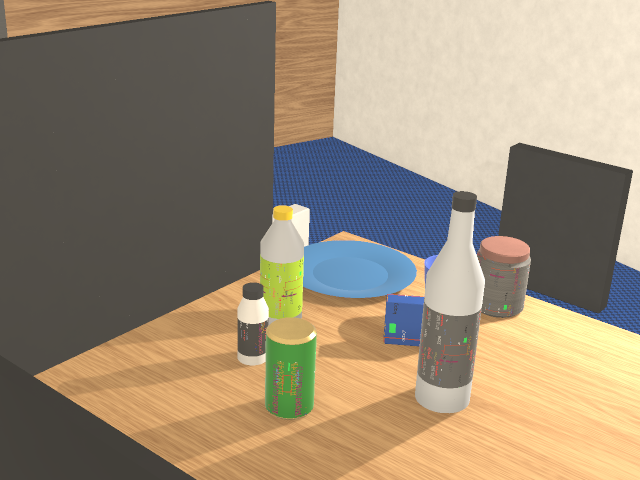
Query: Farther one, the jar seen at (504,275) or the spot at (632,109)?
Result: the spot at (632,109)
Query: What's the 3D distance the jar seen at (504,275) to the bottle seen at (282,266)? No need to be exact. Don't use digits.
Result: thirty-six centimetres
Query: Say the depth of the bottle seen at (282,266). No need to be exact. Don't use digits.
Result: one hundred thirty-two centimetres
